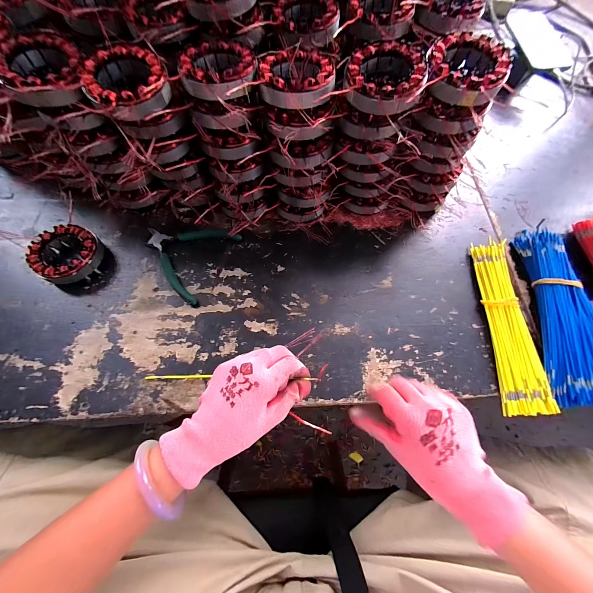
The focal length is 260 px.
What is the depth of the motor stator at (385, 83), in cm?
29.3
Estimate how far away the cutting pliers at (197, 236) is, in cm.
39.5
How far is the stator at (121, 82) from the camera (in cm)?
29.3
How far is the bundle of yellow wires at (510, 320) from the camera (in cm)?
36.2
